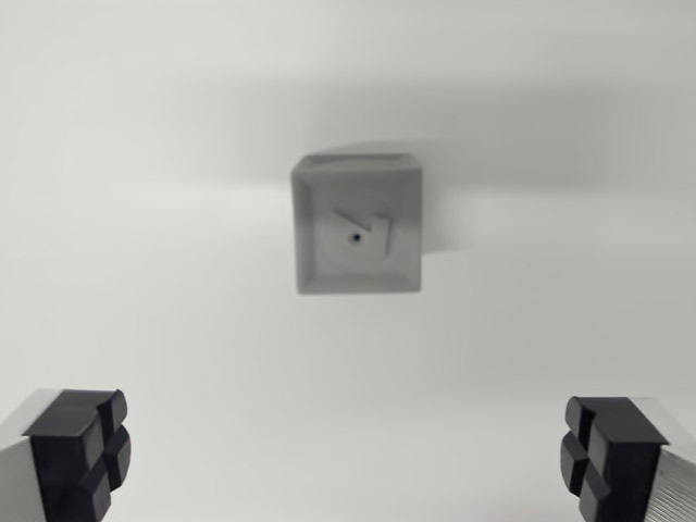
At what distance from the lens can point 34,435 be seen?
0.301 feet

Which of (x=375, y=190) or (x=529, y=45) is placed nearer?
(x=375, y=190)

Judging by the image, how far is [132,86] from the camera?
0.264 metres

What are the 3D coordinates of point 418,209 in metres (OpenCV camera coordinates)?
(0.025, -0.022, 0.228)

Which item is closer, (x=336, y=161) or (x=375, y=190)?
(x=375, y=190)

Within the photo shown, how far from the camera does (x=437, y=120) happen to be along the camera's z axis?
0.874 ft

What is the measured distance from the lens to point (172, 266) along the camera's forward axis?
0.290 meters

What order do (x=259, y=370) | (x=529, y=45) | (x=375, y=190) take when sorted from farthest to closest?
(x=259, y=370)
(x=529, y=45)
(x=375, y=190)

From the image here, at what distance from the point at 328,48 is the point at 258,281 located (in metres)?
0.121

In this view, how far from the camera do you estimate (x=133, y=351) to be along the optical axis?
30.4cm

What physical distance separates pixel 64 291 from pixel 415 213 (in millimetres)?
195

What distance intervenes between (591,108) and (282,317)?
0.610 feet

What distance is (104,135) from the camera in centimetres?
27.1

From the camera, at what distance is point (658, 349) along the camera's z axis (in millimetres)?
298

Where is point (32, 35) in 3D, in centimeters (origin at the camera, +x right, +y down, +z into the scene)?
(-15.1, -10.6, 25.8)

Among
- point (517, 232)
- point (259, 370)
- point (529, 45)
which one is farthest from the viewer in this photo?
point (259, 370)

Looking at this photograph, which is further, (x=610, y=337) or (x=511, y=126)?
(x=610, y=337)

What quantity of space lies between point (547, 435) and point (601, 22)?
0.711 feet

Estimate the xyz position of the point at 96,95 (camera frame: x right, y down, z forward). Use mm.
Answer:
(-125, -80, 266)

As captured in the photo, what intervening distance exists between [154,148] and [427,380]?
187 mm

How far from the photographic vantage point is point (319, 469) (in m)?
0.324

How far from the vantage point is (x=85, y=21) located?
10.09 inches

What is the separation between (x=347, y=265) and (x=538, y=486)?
0.630 ft
